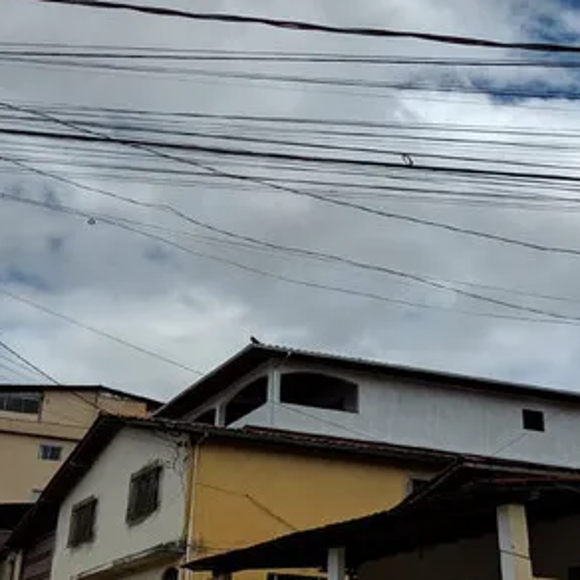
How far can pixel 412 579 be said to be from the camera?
1943cm

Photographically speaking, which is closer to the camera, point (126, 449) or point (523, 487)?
point (523, 487)

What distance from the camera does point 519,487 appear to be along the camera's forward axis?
12666mm

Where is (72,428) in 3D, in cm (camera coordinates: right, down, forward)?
(-1024, 653, 4537)

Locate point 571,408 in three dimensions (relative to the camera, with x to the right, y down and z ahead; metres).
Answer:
(8.68, 3.72, 31.55)

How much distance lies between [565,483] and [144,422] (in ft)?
31.2

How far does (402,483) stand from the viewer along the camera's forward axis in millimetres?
20823

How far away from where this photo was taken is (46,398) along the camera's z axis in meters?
45.6

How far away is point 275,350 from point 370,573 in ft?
27.2

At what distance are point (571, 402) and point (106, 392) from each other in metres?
21.1

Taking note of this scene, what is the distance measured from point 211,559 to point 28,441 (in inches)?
1147

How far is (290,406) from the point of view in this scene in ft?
88.4

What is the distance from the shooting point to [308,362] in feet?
91.8

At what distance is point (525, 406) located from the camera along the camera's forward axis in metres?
30.9

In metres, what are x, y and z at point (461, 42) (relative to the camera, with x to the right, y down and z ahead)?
(1.28, -1.86, 7.65)

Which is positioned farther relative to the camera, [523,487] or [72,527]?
[72,527]

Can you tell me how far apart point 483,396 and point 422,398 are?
2167 millimetres

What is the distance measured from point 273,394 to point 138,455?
619cm

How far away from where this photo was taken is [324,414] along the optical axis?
27.6 m

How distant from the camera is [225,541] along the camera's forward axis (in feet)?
61.1
